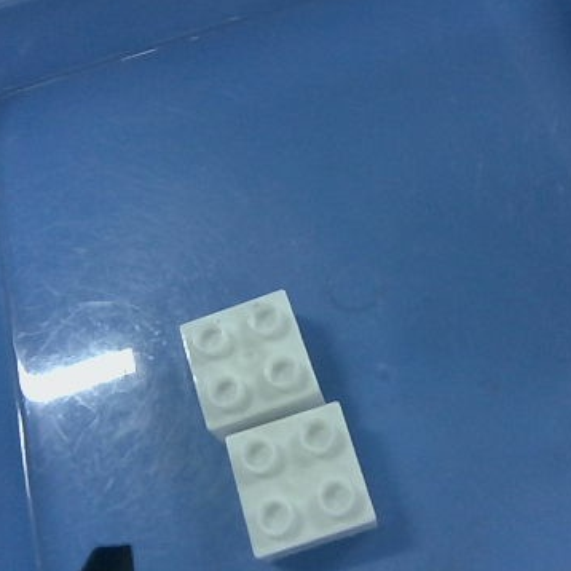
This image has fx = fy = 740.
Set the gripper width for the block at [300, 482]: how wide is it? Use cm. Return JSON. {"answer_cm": 3.1}
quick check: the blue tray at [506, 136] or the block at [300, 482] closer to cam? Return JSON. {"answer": "block"}
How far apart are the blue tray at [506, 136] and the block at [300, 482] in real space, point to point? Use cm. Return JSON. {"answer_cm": 13.0}
